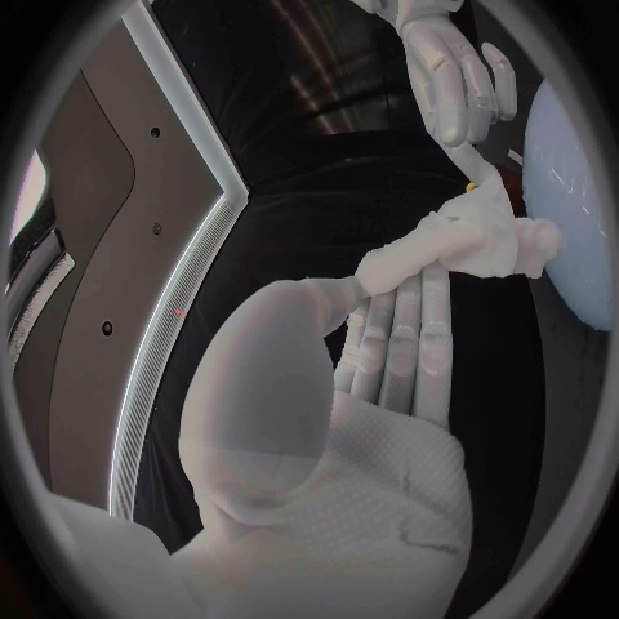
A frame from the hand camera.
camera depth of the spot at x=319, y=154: 108.5 cm
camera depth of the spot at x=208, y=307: 108.7 cm
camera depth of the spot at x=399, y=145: 83.2 cm
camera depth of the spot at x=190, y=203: 106.4 cm
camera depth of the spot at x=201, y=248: 119.7 cm
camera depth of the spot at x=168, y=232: 97.2 cm
